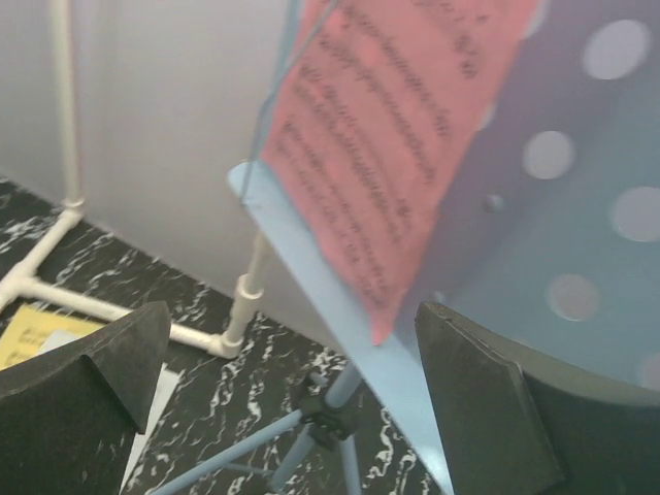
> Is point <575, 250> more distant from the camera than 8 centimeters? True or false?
True
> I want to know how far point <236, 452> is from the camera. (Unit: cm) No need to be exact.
The depth is 46 centimeters.
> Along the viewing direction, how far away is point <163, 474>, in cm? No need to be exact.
It's 58 centimeters away.
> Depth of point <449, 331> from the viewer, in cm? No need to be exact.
It's about 12 centimeters away.
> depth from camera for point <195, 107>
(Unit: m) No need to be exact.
0.64 meters from the camera.
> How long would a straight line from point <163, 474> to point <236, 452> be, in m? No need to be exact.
I'd say 0.20 meters.
